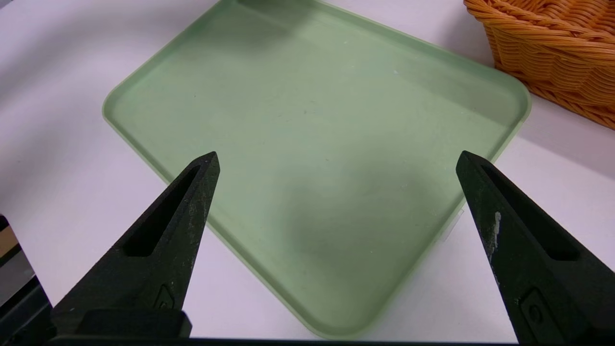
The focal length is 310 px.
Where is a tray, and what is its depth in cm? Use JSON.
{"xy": [338, 111], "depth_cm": 30.3}
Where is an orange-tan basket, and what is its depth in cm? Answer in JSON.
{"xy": [551, 35], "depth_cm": 19.4}
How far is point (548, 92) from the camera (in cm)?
26.0
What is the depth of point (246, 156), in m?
0.301
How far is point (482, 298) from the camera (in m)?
0.210
